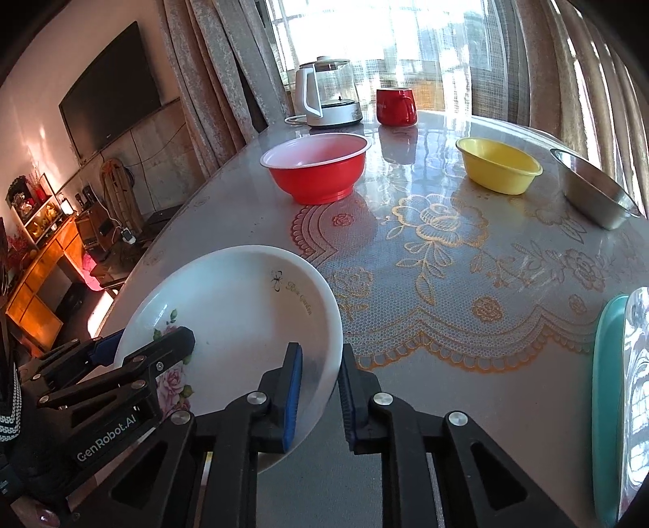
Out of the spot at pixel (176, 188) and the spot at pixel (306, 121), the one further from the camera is the spot at pixel (176, 188).
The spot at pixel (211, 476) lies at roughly 4 cm from the camera.
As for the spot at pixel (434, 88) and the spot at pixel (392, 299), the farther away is the spot at pixel (434, 88).
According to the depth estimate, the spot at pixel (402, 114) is 40 cm from the camera.
